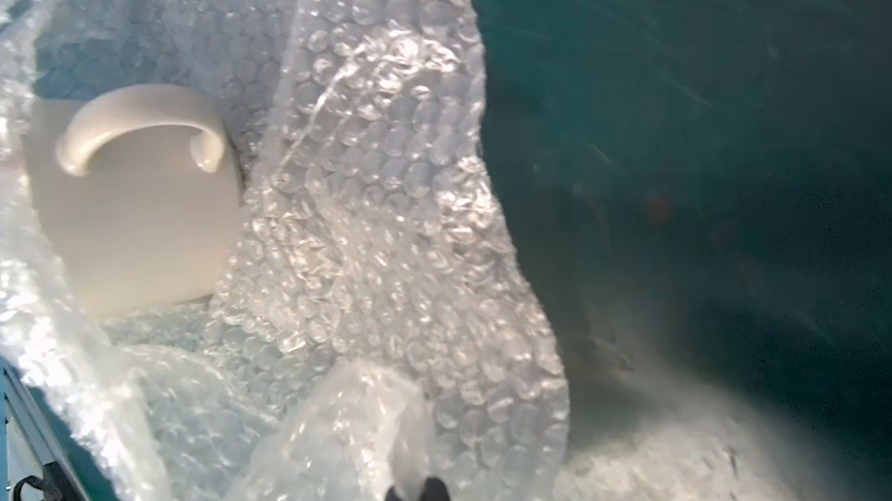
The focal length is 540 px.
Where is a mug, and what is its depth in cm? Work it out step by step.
Pixel: (132, 204)
Edge pixels: (117, 90), (159, 306)
Size in the image = √((159 - 117)² + (306 - 90)²) = 220 px
Physical size ≈ 7.8 cm
Depth = focal length × physical size / size in the image = 540 × 7.8 / 220 = 19.1 cm
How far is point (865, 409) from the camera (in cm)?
9.7
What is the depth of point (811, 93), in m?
0.100
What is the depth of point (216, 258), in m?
0.215
